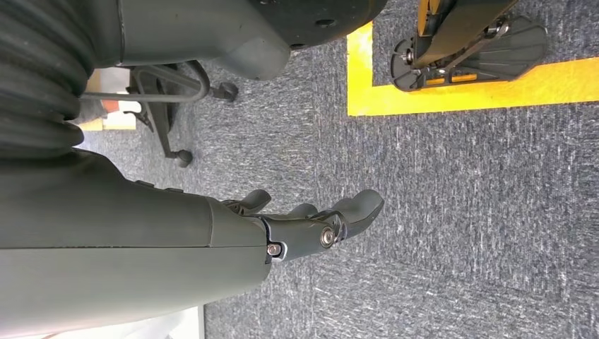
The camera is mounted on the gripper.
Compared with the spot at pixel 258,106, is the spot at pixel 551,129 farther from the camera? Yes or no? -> No
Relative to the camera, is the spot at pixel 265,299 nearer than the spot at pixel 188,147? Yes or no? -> Yes
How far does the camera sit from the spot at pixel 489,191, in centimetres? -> 67.5 centimetres
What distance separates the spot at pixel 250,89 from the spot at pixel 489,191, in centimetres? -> 80.5 centimetres
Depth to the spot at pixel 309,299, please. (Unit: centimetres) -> 99.6 centimetres
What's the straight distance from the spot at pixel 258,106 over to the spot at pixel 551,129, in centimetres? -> 81.1 centimetres
